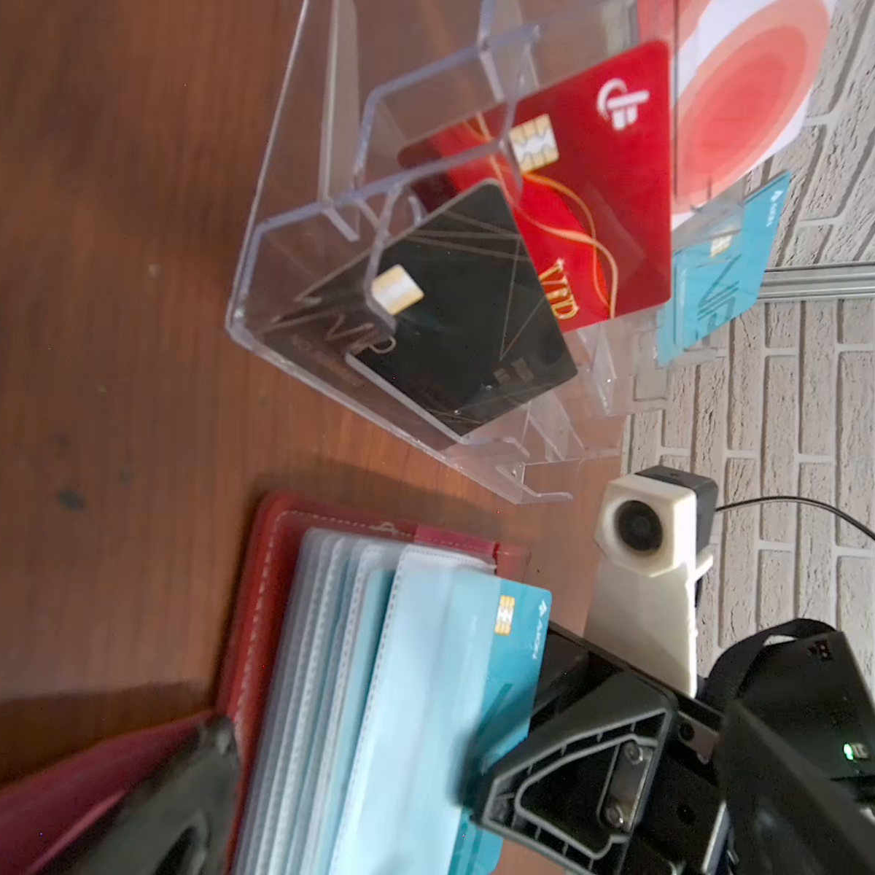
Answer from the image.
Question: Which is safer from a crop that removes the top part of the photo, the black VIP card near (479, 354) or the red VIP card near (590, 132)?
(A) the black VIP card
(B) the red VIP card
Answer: (A) the black VIP card

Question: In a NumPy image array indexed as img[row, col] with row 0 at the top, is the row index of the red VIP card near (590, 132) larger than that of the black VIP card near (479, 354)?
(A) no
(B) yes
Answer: (A) no

